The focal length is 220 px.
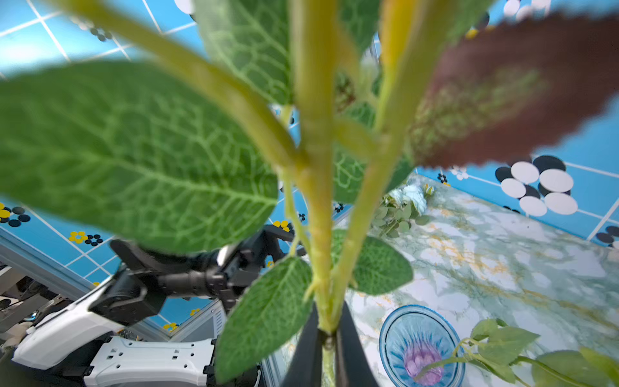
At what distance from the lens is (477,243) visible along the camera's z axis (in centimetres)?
56.9

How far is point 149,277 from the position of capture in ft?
0.936

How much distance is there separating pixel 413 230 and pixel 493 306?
253mm

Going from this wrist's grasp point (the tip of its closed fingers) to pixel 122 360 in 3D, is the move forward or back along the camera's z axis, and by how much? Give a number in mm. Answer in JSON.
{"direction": "forward", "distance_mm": 289}

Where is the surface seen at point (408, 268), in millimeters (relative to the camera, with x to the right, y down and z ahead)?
(39, 33, 96)

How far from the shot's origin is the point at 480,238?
0.576m

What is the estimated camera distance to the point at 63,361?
0.344 metres

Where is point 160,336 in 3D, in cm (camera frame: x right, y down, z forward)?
(-51.3, 43.6, 68.5)

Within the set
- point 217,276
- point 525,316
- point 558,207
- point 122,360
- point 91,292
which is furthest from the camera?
point 558,207

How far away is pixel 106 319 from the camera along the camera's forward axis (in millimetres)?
289

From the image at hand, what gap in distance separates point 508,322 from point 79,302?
725 millimetres

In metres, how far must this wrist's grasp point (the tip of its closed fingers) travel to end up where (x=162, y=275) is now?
0.290

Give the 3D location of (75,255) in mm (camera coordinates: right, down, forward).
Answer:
(-620, 155, 544)

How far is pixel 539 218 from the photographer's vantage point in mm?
536

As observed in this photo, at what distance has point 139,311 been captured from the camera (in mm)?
286

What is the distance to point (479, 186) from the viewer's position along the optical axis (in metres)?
0.639

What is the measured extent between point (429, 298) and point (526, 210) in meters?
0.332

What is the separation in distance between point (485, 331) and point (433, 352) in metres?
0.091

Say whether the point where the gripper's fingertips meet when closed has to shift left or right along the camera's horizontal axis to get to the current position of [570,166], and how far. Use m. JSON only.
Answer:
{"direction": "right", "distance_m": 0.506}

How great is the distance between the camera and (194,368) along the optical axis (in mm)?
411

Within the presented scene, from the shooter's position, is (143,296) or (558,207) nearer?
(143,296)

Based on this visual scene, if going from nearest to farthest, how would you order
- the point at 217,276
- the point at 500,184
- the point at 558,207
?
the point at 217,276
the point at 558,207
the point at 500,184

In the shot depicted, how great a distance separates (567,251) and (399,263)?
655 millimetres

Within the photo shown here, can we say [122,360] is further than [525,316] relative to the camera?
No

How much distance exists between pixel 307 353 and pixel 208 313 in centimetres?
83.4

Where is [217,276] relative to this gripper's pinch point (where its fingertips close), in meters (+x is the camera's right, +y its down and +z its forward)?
(-0.132, 0.052, 0.176)

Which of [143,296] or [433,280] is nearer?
[143,296]
